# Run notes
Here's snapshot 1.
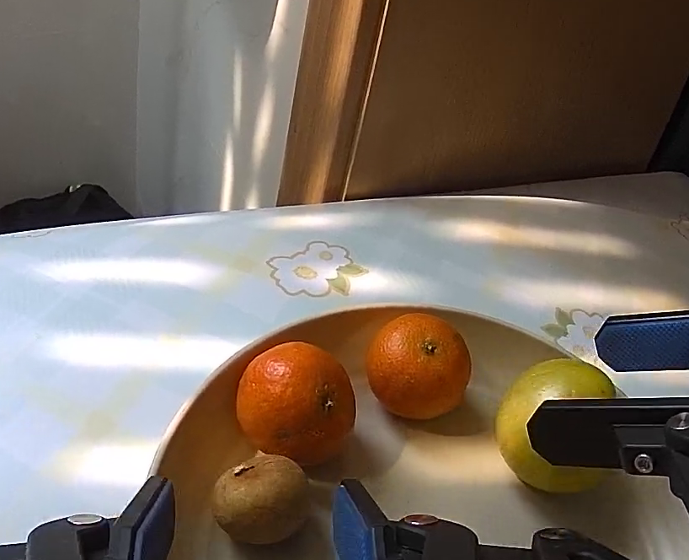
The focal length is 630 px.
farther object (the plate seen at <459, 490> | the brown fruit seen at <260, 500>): the plate
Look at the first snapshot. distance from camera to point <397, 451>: 219 millimeters
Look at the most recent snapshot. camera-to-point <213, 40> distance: 550 millimeters
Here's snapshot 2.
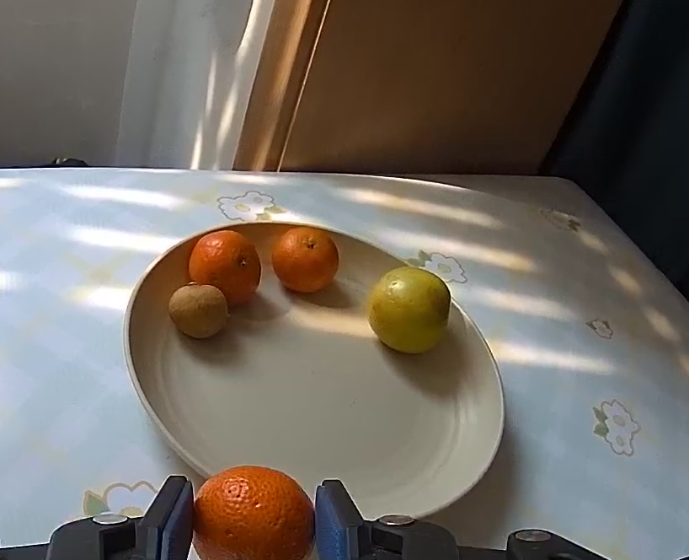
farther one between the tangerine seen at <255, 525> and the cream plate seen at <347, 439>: the cream plate
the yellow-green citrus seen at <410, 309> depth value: 335 millimeters
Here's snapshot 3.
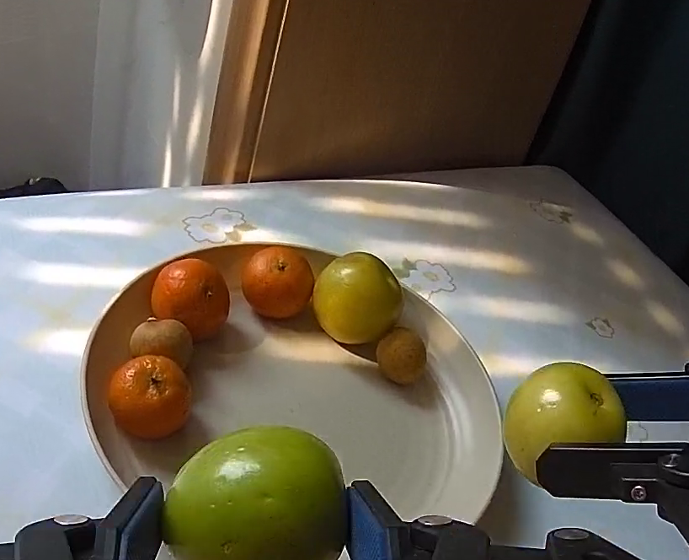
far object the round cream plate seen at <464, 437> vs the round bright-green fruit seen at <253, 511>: the round cream plate
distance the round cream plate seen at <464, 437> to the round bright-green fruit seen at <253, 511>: 192 millimeters
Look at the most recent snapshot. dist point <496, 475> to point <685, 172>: 457 millimeters
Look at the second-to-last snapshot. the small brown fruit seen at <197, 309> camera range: 304 millimeters
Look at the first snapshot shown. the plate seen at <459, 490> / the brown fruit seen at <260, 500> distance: 79 millimeters
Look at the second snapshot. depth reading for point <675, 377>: 449 millimeters
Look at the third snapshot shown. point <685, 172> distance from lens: 568 millimeters
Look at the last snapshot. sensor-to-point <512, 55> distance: 531 millimeters
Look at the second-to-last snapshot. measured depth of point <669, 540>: 322 millimeters
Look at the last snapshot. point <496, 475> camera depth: 268 millimeters
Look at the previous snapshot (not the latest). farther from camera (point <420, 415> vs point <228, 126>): point <228, 126>
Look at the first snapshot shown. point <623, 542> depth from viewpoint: 206 millimeters
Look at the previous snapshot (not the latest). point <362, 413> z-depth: 317 millimeters
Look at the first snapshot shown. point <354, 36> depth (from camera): 319 millimeters
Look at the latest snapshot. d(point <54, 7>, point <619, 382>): 941 millimeters
